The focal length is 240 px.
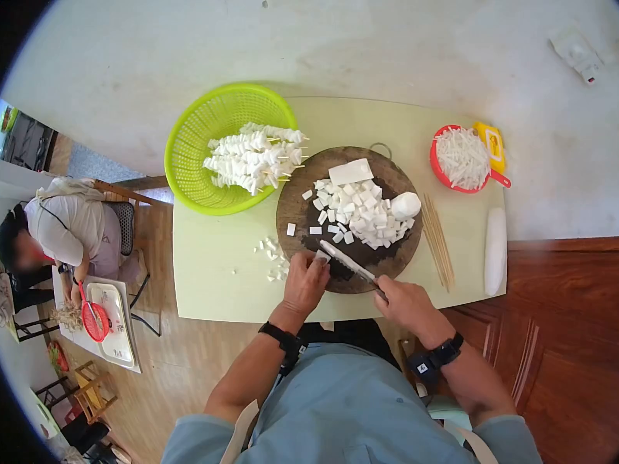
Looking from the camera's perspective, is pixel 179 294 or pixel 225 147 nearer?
pixel 225 147

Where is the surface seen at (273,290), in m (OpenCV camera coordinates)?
(-0.086, 0.134, 0.541)

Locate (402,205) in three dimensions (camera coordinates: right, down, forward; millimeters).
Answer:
(187, -53, 454)

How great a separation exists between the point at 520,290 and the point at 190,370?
1.664 metres

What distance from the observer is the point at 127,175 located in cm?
107.4

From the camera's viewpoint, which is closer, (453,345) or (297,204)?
(453,345)

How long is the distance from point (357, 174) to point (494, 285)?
49.0cm

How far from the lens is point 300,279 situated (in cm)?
43.5

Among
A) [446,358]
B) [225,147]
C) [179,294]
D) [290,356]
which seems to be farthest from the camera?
[179,294]

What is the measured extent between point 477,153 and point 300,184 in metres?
0.428

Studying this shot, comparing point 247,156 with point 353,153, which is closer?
point 247,156

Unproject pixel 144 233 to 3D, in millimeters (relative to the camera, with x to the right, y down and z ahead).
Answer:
(-1010, 10, 1199)

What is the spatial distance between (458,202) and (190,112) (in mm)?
727

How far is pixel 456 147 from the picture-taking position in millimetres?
456

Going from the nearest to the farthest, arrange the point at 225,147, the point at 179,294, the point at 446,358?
the point at 446,358 → the point at 225,147 → the point at 179,294

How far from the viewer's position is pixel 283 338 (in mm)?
399

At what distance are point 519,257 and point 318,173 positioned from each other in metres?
0.623

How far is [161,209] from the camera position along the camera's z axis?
1205 millimetres

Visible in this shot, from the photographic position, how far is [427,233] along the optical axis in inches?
21.79

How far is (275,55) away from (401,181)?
0.408m

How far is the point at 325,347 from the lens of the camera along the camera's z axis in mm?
492

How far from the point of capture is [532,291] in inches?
16.56

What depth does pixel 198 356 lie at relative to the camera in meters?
1.181
